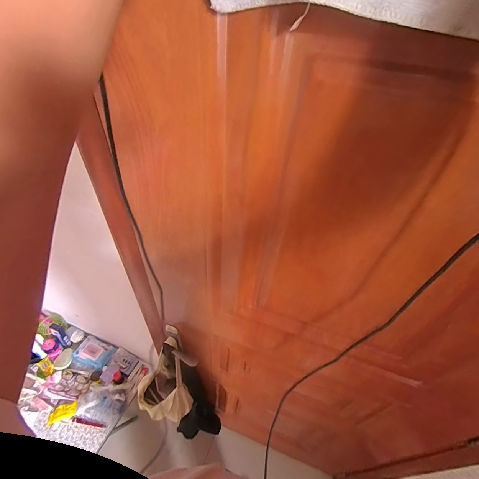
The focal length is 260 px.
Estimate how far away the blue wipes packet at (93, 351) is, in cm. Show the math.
Opposite edges: (92, 335), (75, 370)
Actual size ≈ 17.8 cm
Size in pixels = √((92 − 75)² + (370 − 335)²) = 39 px
Distance from the camera = focal length × actual size ÷ size in pixels = 260 × 17.8 ÷ 39 = 118.7 cm
